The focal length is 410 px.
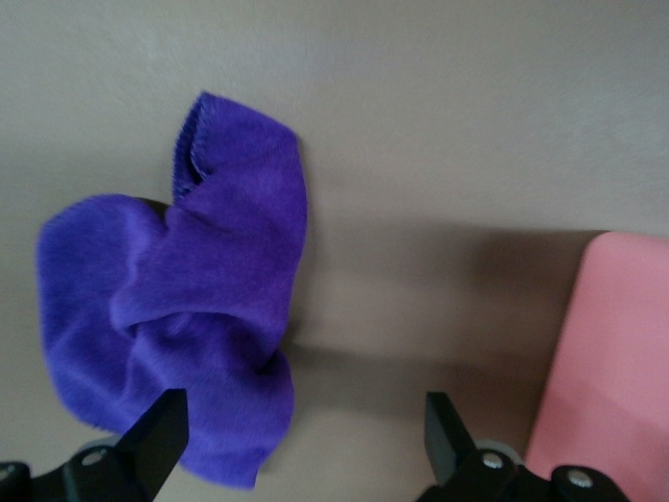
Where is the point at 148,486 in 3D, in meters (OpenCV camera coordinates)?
(-0.055, 0.069, 0.118)

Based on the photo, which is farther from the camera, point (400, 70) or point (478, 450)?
point (400, 70)

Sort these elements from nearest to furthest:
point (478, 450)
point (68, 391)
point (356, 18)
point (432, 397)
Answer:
1. point (478, 450)
2. point (432, 397)
3. point (356, 18)
4. point (68, 391)

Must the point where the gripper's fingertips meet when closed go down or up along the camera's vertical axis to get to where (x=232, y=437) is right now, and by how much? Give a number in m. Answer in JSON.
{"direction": "down", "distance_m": 0.030}

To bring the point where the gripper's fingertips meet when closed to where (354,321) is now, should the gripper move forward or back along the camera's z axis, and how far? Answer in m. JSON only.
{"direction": "forward", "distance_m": 0.058}

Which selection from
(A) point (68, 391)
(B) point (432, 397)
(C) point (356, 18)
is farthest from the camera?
(A) point (68, 391)

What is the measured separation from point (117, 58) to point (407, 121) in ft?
0.47

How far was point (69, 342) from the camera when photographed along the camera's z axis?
0.21 meters

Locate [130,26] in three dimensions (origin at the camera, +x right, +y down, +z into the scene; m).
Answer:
(-0.098, -0.107, 0.190)

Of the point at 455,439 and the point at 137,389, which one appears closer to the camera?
the point at 455,439

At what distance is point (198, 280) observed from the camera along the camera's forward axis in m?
0.17

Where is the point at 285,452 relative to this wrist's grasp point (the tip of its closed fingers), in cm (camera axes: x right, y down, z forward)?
(-2.0, 6.1, 7.9)

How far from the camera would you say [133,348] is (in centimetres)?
18.8

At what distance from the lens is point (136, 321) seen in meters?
0.17

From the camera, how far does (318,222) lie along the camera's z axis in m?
0.21

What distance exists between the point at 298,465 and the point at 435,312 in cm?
12.7

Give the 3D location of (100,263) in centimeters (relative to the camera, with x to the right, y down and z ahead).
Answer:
(-12.1, 0.5, 20.6)

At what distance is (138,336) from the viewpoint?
0.587ft

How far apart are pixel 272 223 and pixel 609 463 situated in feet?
0.57

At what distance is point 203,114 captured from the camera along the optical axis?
0.18 metres

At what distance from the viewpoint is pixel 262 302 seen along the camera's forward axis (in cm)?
18.2

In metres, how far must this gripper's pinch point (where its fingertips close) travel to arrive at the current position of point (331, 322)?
0.06

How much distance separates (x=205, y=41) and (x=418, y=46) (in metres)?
0.10

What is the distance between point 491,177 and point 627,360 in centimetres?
9.9

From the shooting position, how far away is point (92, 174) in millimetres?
207

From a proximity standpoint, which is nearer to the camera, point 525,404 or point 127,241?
point 127,241

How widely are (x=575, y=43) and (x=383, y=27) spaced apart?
0.294 ft
